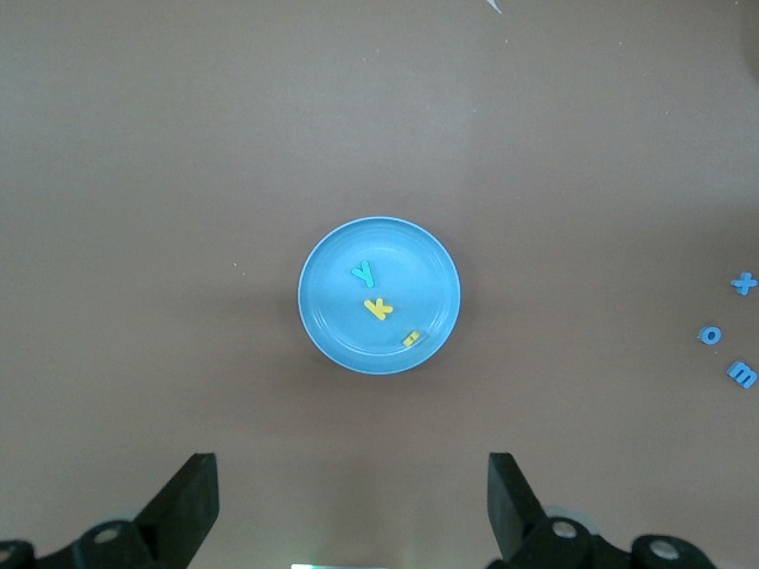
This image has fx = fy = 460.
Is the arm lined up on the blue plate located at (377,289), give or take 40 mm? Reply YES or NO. YES
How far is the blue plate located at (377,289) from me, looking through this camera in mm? Looks like 578 mm.
